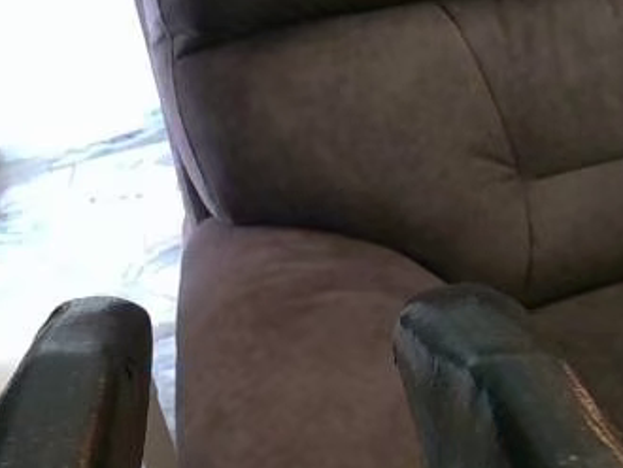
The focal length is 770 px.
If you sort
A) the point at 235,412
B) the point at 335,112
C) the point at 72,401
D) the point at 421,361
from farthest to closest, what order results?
the point at 335,112, the point at 235,412, the point at 421,361, the point at 72,401

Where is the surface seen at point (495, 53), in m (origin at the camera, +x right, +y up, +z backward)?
(0.172, 0.171, -0.759)

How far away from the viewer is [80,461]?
6.2 cm

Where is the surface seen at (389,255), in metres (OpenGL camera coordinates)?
(0.072, -0.021, -0.735)

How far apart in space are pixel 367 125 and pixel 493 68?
0.444 feet

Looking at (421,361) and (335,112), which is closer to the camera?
(421,361)

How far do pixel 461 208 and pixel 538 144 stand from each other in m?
0.100

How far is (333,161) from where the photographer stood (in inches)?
28.57

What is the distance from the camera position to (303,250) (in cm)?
70.7

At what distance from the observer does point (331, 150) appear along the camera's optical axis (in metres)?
0.725

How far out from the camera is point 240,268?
2.269 feet

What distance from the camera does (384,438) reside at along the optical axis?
44.1 centimetres

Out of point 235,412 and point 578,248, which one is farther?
point 578,248

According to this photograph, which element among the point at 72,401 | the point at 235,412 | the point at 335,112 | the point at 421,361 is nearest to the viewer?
the point at 72,401

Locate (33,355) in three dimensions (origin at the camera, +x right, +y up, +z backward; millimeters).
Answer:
(-29, -13, -77)

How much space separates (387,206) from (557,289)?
0.648 ft

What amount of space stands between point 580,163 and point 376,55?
22.7 cm

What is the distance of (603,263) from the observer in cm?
79.1

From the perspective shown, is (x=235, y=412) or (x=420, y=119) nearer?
(x=235, y=412)

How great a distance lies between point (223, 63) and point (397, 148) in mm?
185

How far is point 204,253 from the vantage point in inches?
29.61

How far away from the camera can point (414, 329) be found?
99mm

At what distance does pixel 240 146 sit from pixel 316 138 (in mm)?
73
